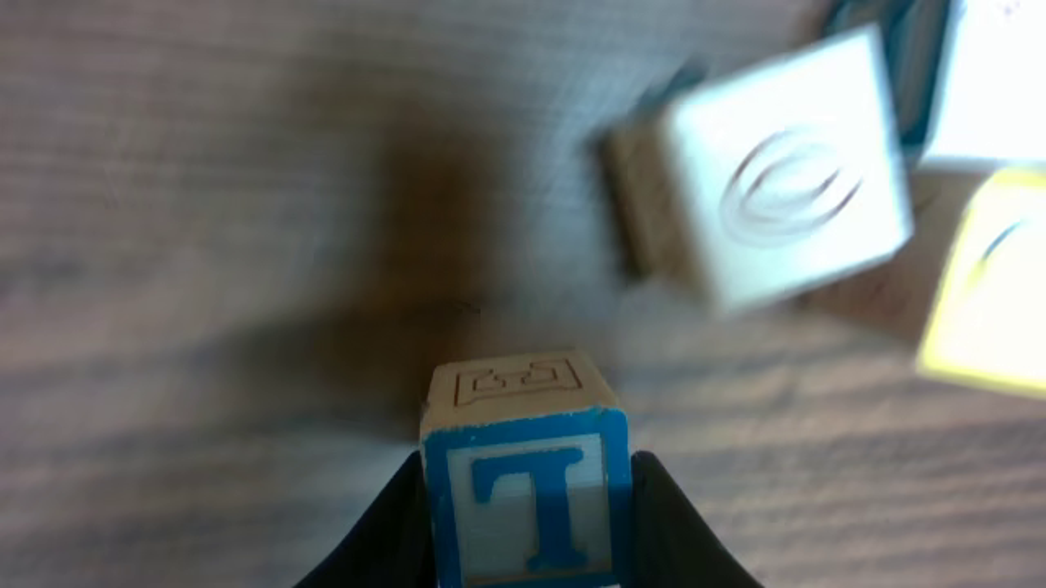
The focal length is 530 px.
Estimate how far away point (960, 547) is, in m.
0.124
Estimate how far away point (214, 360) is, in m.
0.099
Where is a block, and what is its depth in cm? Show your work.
Position in the image: (525, 423)
Endpoints: (428, 479), (628, 465)
Apparent span = sqrt((628 - 428)^2 + (479 - 465)^2) = 200 px
True span ≈ 2.9 cm
Depth = focal length * true span / apparent span = 530 * 2.9 / 200 = 7.7 cm
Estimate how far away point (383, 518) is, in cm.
7.0
